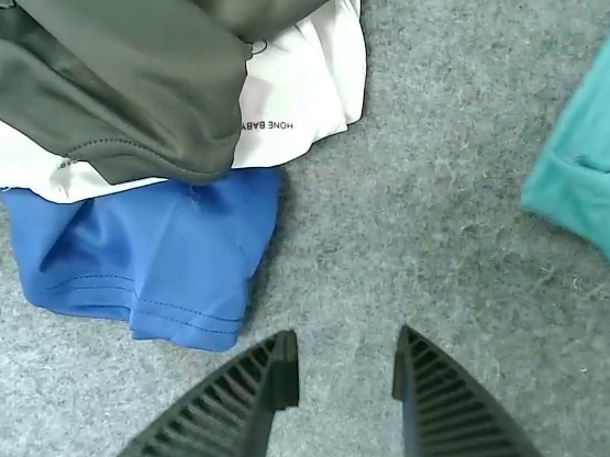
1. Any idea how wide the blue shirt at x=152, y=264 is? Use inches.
2.8 inches
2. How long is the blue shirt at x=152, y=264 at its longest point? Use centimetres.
Best guess, 12.2 centimetres.
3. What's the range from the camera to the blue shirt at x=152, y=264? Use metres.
It's about 0.233 metres away.
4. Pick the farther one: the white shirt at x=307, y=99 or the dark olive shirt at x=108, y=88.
The farther one is the white shirt.
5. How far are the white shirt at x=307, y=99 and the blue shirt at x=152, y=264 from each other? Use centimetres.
Best guess: 11.1 centimetres.
